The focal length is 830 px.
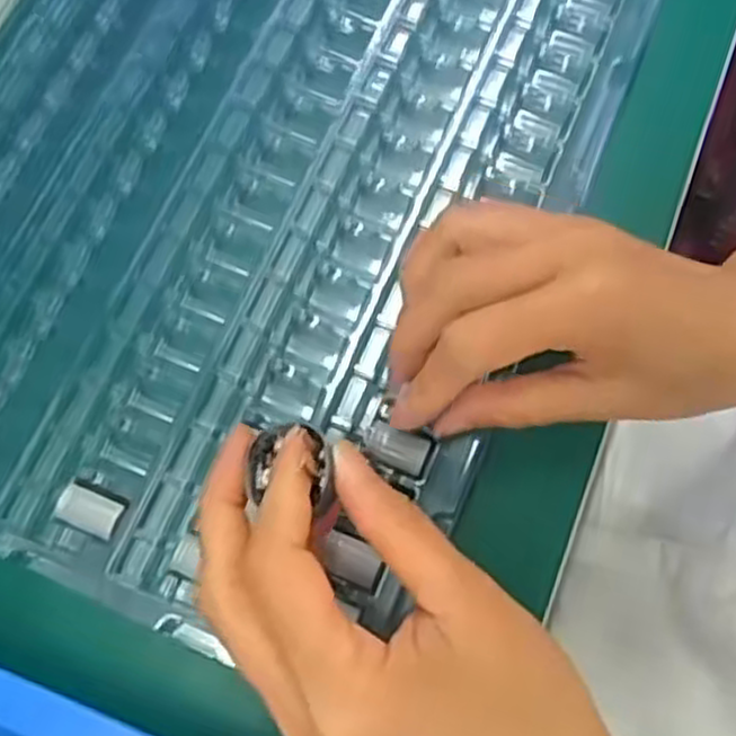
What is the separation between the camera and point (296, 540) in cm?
21.8

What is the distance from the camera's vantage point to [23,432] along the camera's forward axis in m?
0.301

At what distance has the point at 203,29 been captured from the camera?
1.099ft

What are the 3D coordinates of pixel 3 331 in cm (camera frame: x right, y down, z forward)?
(-13.0, -1.4, 31.0)

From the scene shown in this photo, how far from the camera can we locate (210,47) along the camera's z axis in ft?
1.088

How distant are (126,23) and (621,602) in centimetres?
35.0

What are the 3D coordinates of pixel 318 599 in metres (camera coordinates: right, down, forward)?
(-0.012, 0.057, 0.212)

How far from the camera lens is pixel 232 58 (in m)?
0.330

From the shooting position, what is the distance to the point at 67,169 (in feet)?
1.055

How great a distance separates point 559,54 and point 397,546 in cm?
21.1

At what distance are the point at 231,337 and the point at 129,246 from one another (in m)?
0.055

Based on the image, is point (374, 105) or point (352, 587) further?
point (374, 105)

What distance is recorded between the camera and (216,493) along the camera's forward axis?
0.795ft

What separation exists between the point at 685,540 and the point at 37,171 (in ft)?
1.074

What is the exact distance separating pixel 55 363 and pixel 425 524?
151 mm

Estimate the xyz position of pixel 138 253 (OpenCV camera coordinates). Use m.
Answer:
(-0.085, -0.043, 0.313)

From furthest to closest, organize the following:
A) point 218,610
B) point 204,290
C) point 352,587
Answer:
point 204,290 → point 352,587 → point 218,610

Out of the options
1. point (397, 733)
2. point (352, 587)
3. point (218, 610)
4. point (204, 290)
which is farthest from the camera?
point (204, 290)

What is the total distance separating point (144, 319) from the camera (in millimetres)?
308

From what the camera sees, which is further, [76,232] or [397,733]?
[76,232]

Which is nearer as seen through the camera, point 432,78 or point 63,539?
point 63,539

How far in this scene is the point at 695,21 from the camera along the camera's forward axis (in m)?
0.404

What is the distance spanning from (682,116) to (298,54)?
0.231 m
